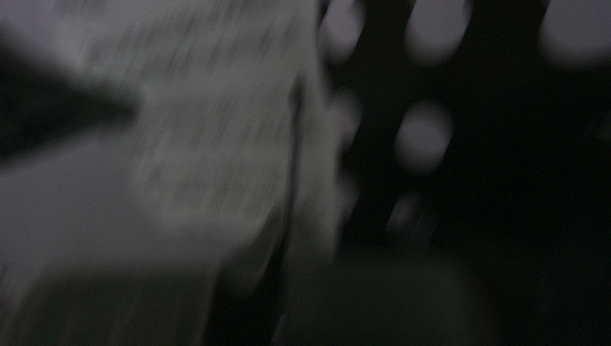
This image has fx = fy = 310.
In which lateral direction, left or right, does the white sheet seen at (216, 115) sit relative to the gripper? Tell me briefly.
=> Left, I think.
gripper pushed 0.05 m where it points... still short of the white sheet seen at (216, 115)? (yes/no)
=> Yes.
